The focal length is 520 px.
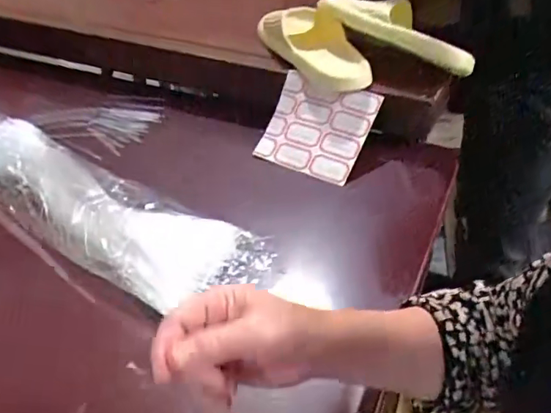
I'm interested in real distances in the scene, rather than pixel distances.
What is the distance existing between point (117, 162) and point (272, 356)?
1.575ft

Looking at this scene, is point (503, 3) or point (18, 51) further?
point (18, 51)

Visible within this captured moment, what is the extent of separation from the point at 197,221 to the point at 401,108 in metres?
0.312

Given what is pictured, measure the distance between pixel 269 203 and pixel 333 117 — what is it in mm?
147

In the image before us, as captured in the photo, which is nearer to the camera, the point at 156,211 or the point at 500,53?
the point at 156,211

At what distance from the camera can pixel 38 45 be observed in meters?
0.963

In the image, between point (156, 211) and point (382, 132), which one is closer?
point (156, 211)

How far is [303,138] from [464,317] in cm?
36.4

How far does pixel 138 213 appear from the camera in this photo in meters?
0.608

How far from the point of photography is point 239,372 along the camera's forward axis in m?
0.344

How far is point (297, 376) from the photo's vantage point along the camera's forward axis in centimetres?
36.2

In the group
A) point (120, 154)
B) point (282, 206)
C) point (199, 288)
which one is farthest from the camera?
point (120, 154)

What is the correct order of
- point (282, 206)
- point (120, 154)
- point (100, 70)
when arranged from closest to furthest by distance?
point (282, 206)
point (120, 154)
point (100, 70)

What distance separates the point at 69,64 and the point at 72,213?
1.475 feet

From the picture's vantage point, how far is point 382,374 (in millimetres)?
404

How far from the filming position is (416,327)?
0.406 metres

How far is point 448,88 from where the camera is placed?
70.1cm

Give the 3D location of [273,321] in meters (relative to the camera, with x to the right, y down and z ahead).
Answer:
(-0.001, 0.076, 0.345)

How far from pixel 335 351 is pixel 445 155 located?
0.472 m

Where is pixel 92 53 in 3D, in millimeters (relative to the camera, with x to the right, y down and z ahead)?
(-328, -275, 959)

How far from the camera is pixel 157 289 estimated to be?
53.4 cm

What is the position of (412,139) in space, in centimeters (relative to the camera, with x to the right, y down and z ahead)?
(18.8, -9.2, 70.7)

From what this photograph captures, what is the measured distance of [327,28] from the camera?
0.755 m
